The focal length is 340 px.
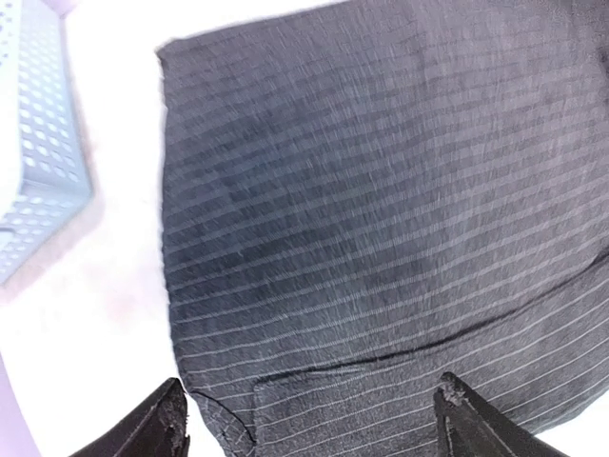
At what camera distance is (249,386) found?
0.656ft

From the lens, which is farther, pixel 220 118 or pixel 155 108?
pixel 155 108

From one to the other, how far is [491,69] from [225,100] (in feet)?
0.589

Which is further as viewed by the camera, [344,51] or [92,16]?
[92,16]

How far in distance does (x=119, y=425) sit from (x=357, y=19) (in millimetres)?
264

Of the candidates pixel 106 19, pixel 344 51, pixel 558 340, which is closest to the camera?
pixel 558 340

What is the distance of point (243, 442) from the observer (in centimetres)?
19.6

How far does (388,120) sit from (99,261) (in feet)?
0.772

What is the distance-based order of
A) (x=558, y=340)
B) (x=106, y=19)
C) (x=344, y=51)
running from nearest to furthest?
(x=558, y=340)
(x=344, y=51)
(x=106, y=19)

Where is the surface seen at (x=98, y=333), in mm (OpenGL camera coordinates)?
(-166, -84, -225)

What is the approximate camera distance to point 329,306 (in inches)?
7.50

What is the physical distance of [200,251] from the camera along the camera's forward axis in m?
0.201

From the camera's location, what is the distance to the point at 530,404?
0.163 m

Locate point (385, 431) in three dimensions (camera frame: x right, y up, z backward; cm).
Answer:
(5.1, -12.7, -18.1)

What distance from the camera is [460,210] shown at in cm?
18.5

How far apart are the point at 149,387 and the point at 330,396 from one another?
0.136 m

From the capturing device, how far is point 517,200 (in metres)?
0.181

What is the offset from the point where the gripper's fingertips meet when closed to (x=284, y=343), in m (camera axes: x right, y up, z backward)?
(-0.014, -0.018, -0.100)

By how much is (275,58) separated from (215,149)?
0.074m

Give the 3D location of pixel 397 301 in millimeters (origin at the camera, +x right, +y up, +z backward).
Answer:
(53, -41, -186)

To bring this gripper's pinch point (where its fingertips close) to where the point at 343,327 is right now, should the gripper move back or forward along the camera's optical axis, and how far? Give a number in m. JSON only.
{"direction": "forward", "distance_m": 0.095}

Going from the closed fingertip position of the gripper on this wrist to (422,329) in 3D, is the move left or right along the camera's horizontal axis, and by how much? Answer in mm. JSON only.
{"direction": "right", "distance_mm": 67}

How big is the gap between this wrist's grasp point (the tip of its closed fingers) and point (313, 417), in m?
0.117

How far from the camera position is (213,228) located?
19.9cm

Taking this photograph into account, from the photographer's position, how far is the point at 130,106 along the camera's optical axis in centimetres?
23.6

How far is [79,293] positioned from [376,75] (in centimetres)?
28.2
